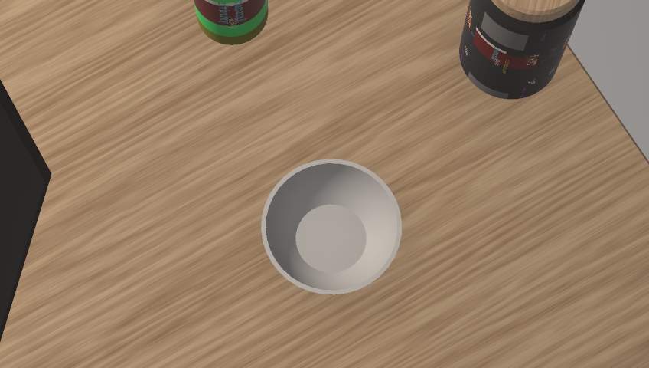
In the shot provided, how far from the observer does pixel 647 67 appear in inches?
69.57

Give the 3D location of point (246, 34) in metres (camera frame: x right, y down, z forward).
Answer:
(-0.054, -0.104, 1.033)

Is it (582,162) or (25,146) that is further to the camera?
(582,162)

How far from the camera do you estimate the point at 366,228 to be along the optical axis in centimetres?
100.0

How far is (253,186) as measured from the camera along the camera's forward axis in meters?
1.014

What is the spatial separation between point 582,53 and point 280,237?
87.3 cm

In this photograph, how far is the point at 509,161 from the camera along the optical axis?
102.0 cm

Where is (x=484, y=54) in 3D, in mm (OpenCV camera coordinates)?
(105, -85, 977)

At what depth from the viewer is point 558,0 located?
901 mm

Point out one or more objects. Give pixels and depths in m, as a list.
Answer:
- bowl [331,226]: 1.002 m

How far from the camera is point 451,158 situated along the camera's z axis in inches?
40.19

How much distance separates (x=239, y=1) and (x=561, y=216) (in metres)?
0.260

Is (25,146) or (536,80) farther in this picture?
(536,80)

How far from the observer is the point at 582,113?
103.1 cm

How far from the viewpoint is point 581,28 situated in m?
1.782

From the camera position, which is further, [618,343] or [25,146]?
[618,343]

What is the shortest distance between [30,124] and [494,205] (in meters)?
0.322

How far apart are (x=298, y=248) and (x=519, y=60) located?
192 mm
